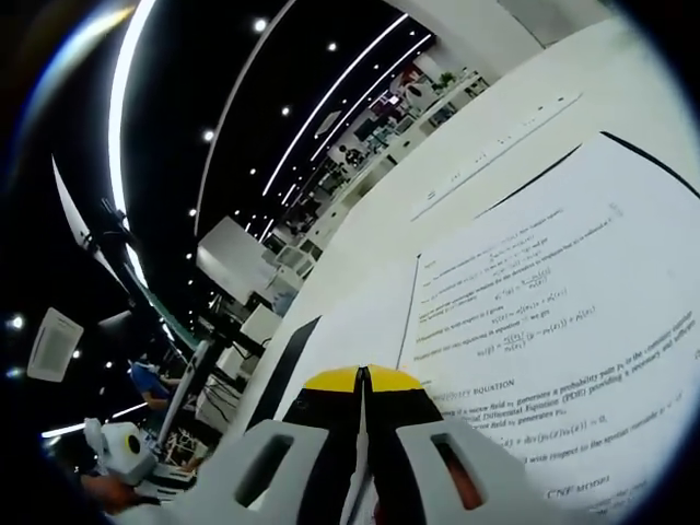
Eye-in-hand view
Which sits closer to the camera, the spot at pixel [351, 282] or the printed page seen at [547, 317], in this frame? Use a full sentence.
Of the printed page seen at [547, 317] and the spot at pixel [351, 282], the one nearer the lens is the printed page seen at [547, 317].
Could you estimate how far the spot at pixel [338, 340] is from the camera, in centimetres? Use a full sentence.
The distance between the lens and the spot at pixel [338, 340] is 24.4 cm.
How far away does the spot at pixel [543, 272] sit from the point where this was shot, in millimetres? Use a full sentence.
The depth of the spot at pixel [543, 272] is 89 mm.
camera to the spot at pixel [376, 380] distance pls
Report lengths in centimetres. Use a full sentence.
Measured from the camera, the spot at pixel [376, 380] is 9.3 cm away.
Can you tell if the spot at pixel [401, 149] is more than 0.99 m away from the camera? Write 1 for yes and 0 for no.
1
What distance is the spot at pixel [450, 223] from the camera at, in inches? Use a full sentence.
The depth of the spot at pixel [450, 223] is 8.8 in.
